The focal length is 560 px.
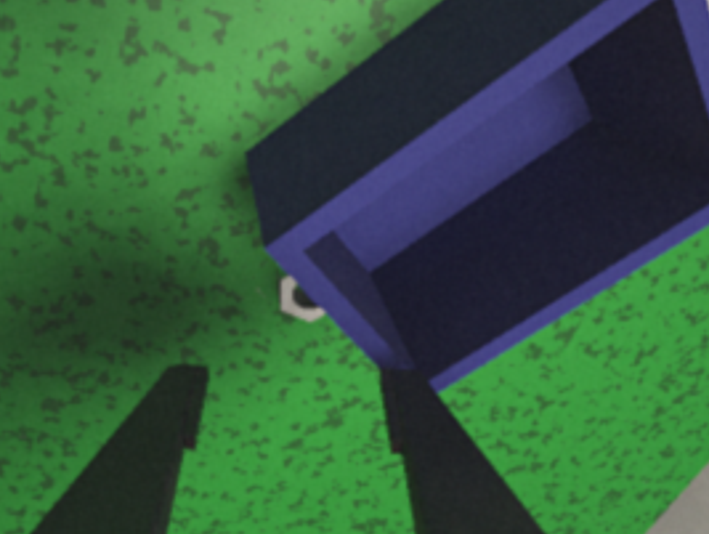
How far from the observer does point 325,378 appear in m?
0.21

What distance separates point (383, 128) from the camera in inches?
4.56

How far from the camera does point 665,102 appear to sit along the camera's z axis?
13.1 cm

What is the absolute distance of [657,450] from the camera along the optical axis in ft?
0.94

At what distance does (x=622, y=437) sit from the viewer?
0.900ft

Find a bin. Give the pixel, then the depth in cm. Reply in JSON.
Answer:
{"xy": [521, 176], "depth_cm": 17.4}

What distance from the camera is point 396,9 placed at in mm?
143

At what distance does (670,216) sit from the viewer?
0.14 m
